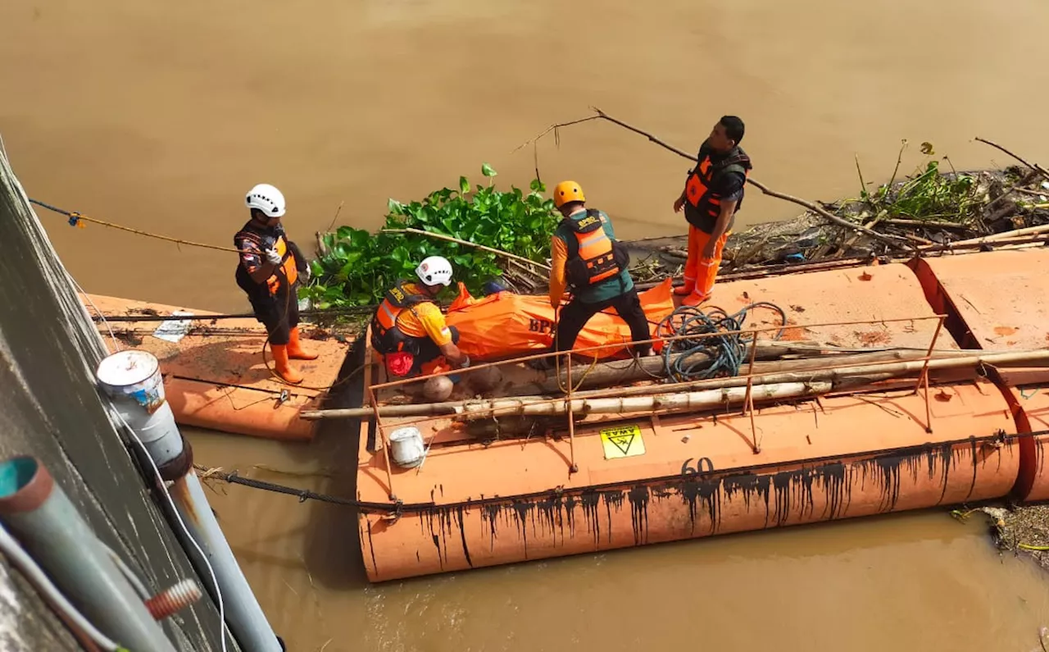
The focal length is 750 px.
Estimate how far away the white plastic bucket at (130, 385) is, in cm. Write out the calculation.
Edges: (97, 381), (163, 381)
True span: about 21.6 cm
Apparent span = 163 - 97 = 66 px
Depth = focal length * true span / apparent span = 750 * 21.6 / 66 = 245.5 cm
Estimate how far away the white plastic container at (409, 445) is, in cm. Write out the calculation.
Edges: (407, 426), (407, 469)
True span: about 26.8 cm
Apparent span = 469 - 426 = 43 px
Depth = focal length * true span / apparent span = 750 * 26.8 / 43 = 467.4 cm
